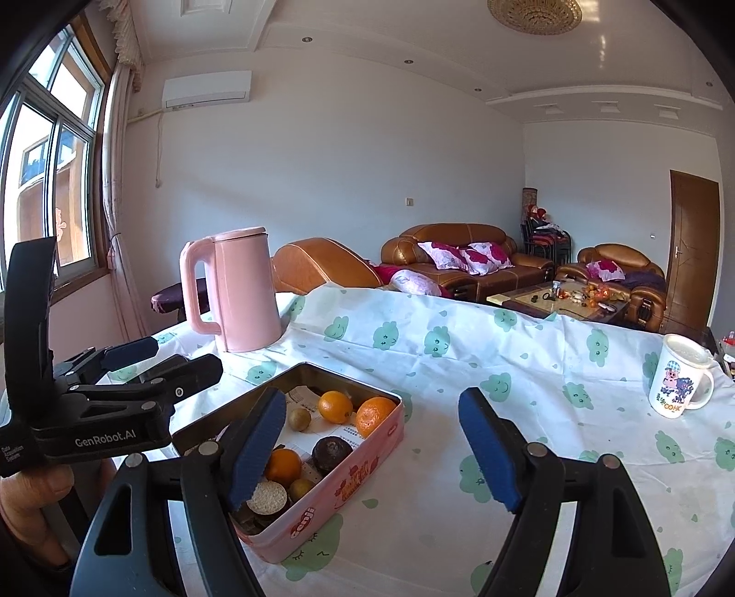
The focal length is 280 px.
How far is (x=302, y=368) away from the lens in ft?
1.137

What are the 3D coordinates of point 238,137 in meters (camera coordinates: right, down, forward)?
(-1.153, -1.562, 1.892)

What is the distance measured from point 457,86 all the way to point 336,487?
13.894 ft

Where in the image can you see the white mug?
(680, 384)

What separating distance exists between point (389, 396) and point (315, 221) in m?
2.475

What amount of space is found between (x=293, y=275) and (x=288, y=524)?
5.161 feet

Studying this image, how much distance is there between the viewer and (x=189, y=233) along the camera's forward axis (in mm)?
1936

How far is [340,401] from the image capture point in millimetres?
293

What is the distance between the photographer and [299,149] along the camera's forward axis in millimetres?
2207

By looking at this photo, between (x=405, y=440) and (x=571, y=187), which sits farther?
(x=571, y=187)

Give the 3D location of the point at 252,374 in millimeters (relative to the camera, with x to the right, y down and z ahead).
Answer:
(-179, 88, 393)

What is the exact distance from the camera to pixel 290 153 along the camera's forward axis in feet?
7.138

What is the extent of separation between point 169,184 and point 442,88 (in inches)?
131.01

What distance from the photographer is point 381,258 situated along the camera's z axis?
2876 mm

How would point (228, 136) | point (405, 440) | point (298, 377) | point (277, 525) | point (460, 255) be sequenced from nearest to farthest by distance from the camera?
1. point (277, 525)
2. point (405, 440)
3. point (298, 377)
4. point (228, 136)
5. point (460, 255)

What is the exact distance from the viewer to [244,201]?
2.116 metres

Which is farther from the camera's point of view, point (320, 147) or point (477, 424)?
point (320, 147)

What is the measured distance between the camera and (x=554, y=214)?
3.605 m
